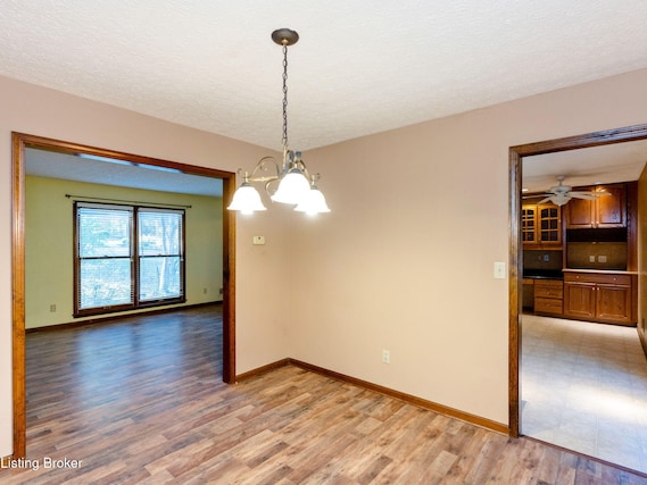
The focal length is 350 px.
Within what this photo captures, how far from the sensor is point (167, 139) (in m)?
3.02

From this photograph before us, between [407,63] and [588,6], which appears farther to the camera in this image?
[407,63]

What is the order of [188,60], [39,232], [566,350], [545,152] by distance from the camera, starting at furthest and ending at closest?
[39,232], [566,350], [545,152], [188,60]

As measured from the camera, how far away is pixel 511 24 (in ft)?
5.63

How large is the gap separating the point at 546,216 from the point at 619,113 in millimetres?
5429

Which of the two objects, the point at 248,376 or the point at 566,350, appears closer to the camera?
the point at 248,376

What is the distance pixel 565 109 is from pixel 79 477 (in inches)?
155

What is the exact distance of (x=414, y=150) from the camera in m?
3.14

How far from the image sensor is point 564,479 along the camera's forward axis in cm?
213

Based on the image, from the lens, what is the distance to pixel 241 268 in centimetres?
364

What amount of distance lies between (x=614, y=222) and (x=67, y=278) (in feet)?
30.9

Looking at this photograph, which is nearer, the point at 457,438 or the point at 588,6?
the point at 588,6

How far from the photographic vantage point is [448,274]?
2938mm

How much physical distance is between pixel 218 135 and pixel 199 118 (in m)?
0.44

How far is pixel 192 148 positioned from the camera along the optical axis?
126 inches

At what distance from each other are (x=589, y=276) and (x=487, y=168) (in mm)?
5020

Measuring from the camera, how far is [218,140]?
3415 mm

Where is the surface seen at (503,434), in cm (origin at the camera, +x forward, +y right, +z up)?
(263, 134, -143)

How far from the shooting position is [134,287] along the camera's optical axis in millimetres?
6642

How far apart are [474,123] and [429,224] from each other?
88cm

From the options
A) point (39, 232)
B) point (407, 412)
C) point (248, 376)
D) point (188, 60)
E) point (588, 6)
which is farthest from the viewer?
point (39, 232)

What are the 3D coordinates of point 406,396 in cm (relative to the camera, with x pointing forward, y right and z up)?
(318, 75, -140)

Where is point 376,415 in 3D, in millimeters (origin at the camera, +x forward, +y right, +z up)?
(2945, 447, -1451)
